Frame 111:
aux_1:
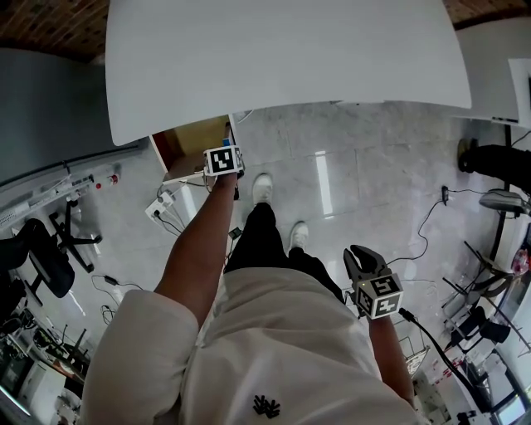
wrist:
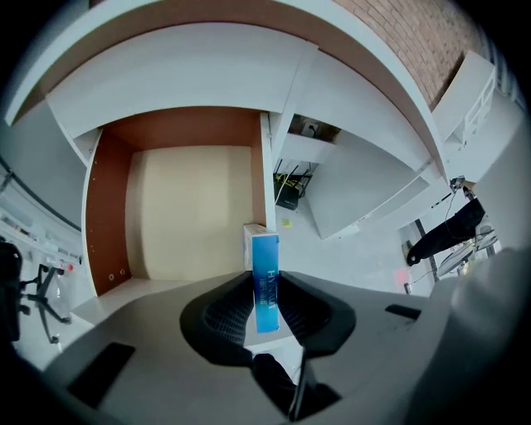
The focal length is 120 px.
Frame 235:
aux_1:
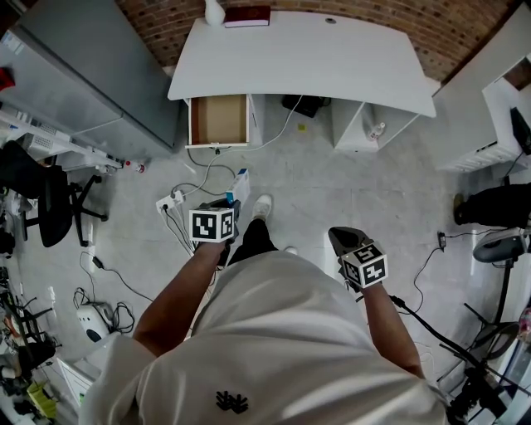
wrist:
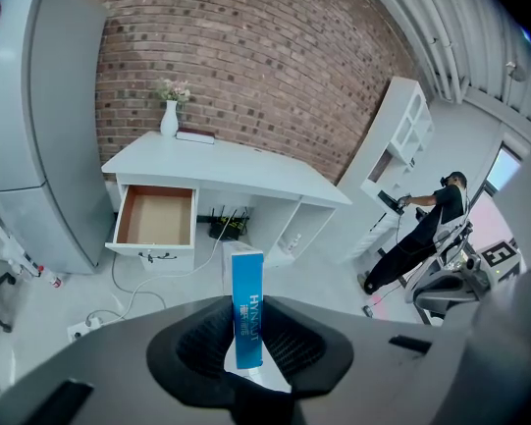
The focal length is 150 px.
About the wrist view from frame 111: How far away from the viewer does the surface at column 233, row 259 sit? ~23.5 cm
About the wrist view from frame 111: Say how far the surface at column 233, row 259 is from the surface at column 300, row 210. ~78.5 cm
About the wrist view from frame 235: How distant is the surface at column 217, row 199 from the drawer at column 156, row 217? ~62.1 cm
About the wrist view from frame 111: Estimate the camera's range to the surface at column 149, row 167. ~21.2 cm
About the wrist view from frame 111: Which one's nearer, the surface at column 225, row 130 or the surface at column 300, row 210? the surface at column 225, row 130
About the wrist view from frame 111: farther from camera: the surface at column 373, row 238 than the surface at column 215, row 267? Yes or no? yes
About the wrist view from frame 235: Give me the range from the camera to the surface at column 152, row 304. ~65.6 cm
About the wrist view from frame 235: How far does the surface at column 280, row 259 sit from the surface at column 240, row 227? ~48.8 cm
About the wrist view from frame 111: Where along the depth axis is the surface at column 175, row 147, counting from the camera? ~23.1 cm
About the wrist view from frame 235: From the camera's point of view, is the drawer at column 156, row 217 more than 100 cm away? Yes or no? no
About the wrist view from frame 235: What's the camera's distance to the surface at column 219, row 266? ~107.0 cm
